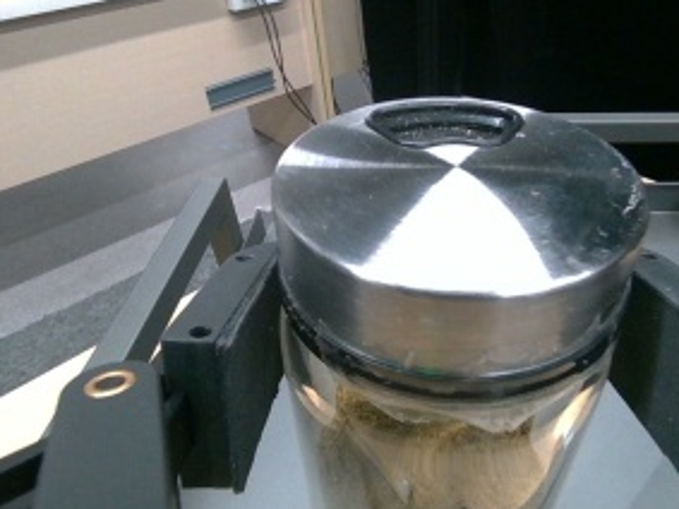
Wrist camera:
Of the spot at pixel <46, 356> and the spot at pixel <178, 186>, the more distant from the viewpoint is the spot at pixel <178, 186>.
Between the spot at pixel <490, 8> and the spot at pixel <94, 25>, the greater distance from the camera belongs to the spot at pixel <490, 8>.
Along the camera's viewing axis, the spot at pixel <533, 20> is 1.31 m out.
